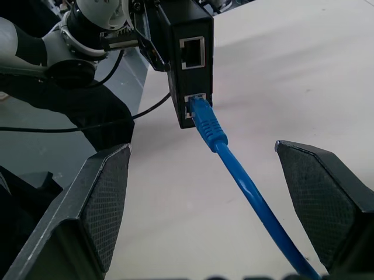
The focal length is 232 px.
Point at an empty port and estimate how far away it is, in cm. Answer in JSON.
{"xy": [193, 52], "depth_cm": 11.8}
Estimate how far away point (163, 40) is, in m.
0.124
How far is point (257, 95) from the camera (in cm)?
28.1
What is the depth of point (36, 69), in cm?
28.0
